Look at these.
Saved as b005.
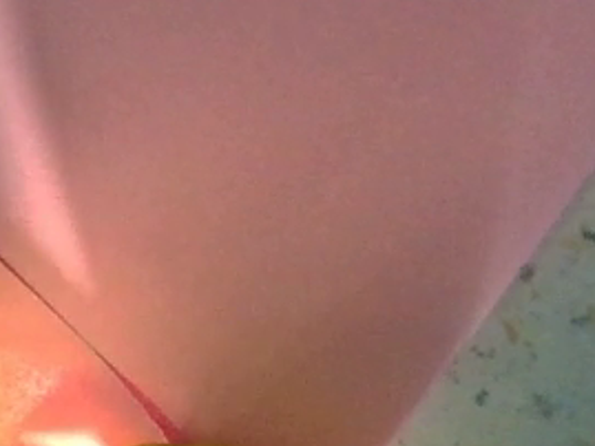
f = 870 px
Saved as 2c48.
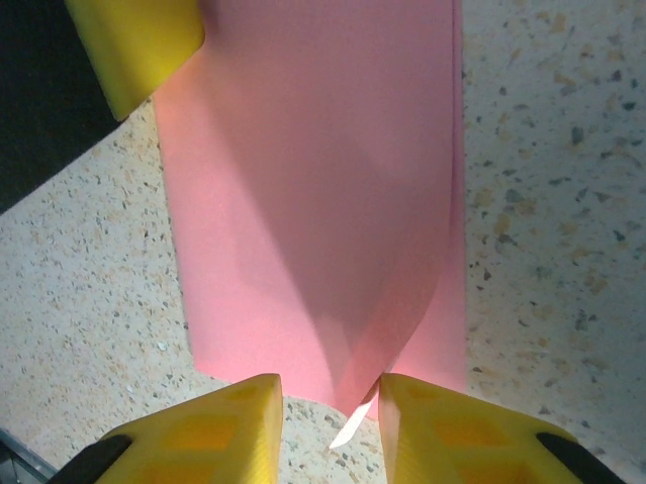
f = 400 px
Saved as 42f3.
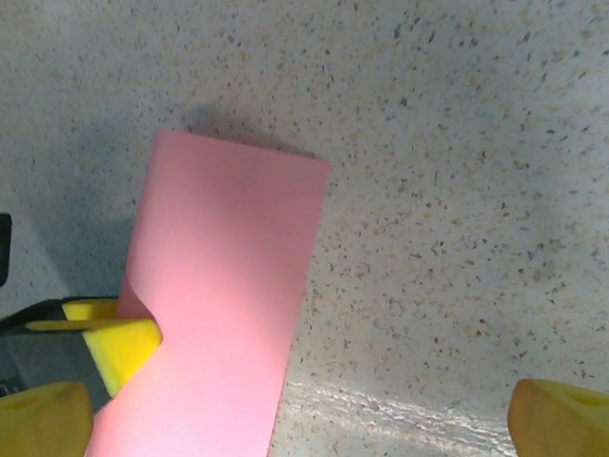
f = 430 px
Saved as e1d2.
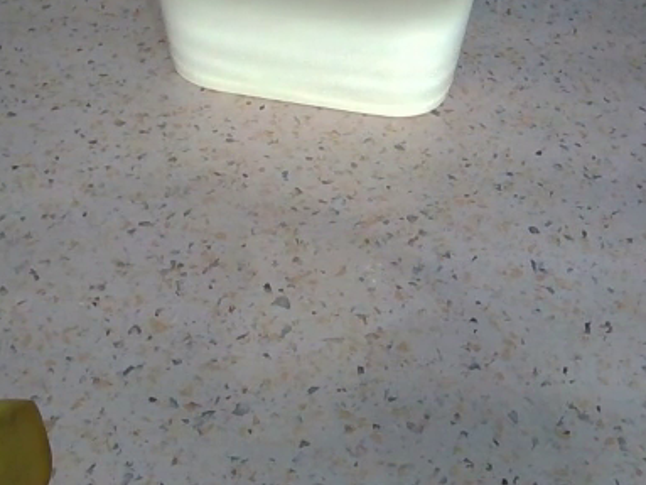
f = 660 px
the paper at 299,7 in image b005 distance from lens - 8.4 centimeters.
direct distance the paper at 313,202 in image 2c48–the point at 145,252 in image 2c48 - 8.0 centimeters.
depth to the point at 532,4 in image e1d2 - 31.7 centimeters.
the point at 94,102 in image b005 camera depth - 9.0 centimeters.
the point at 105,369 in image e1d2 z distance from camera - 19.1 centimeters.
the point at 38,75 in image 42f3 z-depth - 34.7 centimeters.
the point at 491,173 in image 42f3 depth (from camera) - 17.4 centimeters.
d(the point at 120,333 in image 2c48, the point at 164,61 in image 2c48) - 13.0 centimeters.
